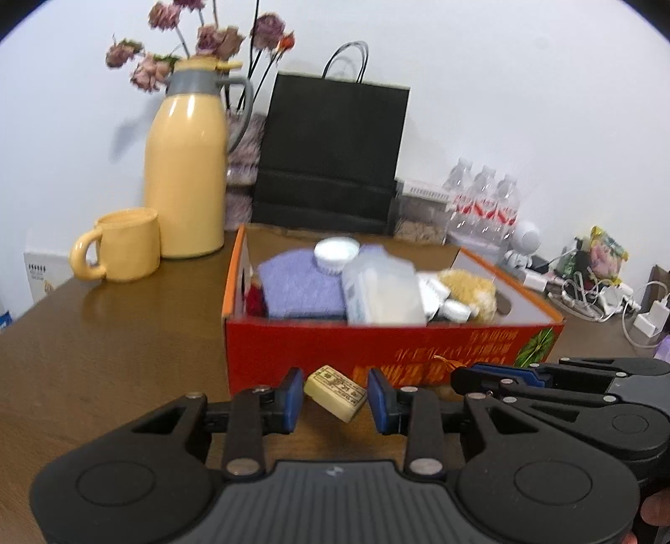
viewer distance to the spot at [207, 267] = 41.5 cm.
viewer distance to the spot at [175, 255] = 41.9 cm.
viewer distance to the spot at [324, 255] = 27.7 cm.
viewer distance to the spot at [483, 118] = 55.6 cm.
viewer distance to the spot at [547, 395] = 11.8 cm.
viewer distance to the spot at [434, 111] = 55.9 cm.
